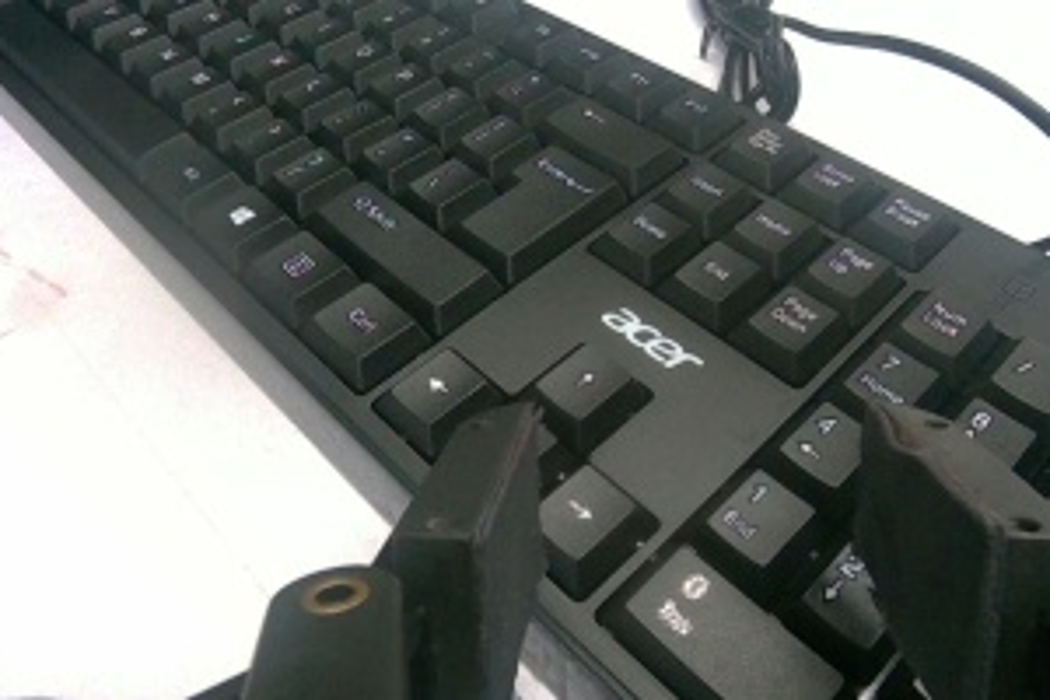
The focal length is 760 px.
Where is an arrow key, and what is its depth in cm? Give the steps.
Pixel: (593, 400)
Opposite edges: (554, 425), (620, 368)
Size in the image = √((620 − 554)² + (425 − 368)²) = 87 px
Real size ≈ 1.7 cm
Distance from the camera = focal length × real size / size in the image = 760 × 1.7 / 87 = 14.9 cm
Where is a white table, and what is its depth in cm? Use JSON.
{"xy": [103, 474], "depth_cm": 15.2}
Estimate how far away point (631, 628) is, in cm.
11.5
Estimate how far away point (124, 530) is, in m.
0.145
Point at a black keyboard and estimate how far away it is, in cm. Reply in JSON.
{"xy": [645, 330], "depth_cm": 15.1}
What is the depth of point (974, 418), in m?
0.133
